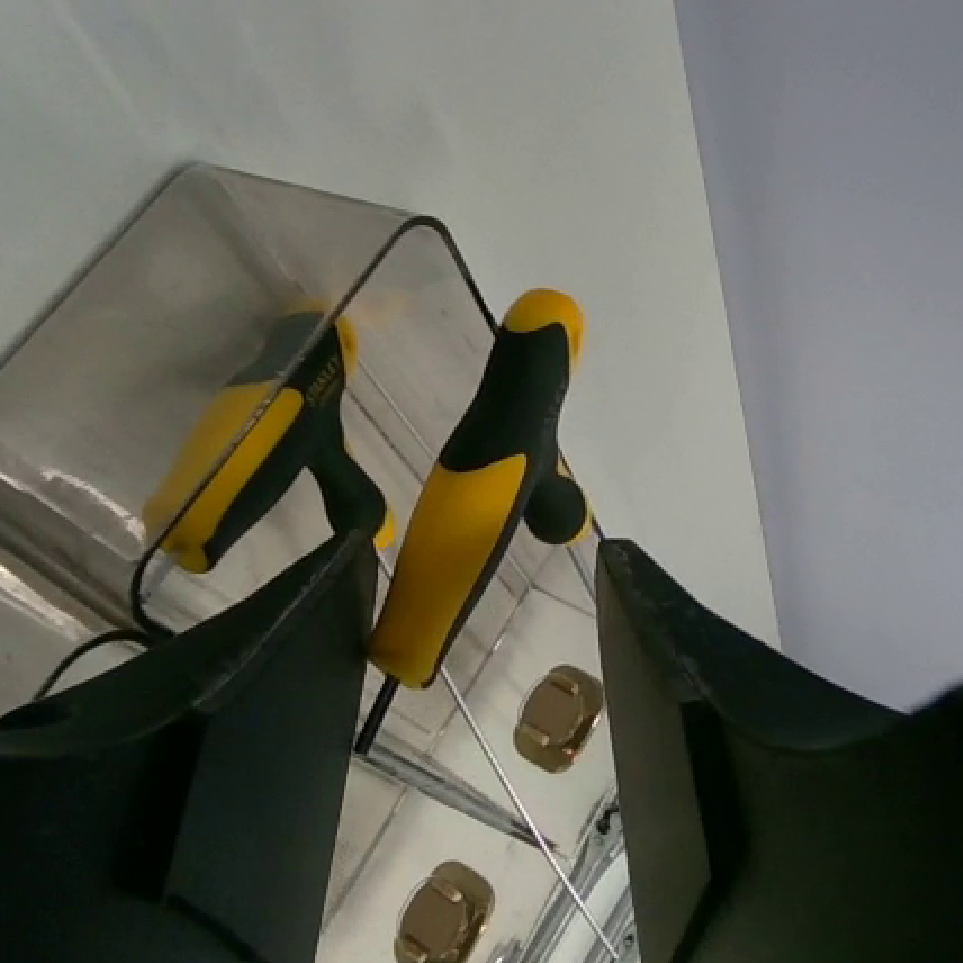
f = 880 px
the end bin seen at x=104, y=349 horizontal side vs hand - Left.
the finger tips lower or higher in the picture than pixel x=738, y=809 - Higher.
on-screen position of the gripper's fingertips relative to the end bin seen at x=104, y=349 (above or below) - Below.
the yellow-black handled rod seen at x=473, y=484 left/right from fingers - 2 mm to the left.
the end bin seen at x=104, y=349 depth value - 165 mm.
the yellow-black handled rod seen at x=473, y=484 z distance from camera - 143 mm.
